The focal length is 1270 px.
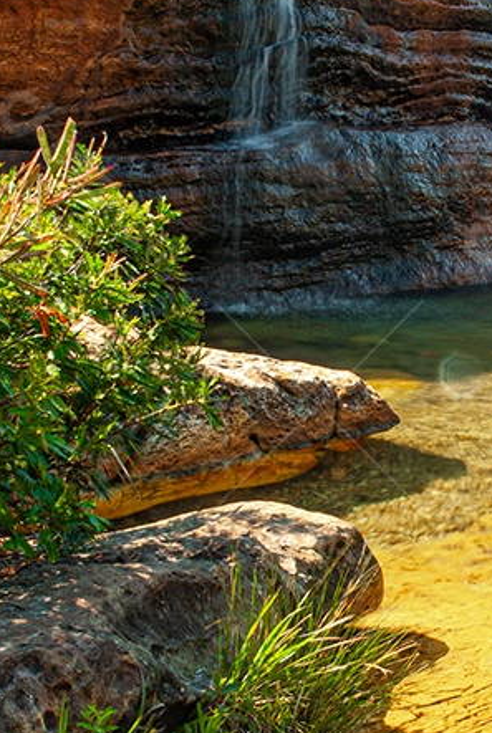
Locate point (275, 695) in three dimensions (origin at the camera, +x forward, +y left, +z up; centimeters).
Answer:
(271, -6, -71)

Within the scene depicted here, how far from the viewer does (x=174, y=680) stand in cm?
265

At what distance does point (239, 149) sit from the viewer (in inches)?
353

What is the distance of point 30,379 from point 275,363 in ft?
9.86

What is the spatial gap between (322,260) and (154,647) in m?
6.94

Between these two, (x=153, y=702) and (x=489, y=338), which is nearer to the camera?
(x=153, y=702)

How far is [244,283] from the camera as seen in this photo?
9.06 meters

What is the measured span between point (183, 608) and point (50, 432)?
496mm

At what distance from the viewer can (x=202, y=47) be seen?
889 centimetres

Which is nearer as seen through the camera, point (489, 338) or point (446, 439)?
point (446, 439)

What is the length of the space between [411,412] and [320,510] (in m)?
1.47

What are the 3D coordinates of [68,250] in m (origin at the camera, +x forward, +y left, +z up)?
(2.70, 0.37, 0.24)

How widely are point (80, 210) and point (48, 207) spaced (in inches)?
2.9

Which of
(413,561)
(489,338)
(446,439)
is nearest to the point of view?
(413,561)

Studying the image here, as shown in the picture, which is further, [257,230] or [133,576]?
[257,230]

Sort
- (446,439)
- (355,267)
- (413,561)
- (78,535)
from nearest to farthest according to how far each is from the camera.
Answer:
1. (78,535)
2. (413,561)
3. (446,439)
4. (355,267)

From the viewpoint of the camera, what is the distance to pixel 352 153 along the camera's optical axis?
9548mm

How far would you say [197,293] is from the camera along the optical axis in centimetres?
880

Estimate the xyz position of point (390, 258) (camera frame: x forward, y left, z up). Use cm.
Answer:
(987, -113, 84)

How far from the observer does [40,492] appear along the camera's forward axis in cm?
277

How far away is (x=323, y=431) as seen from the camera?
544 cm

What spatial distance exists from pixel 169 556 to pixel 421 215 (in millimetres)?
7301

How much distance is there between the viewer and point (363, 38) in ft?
32.3
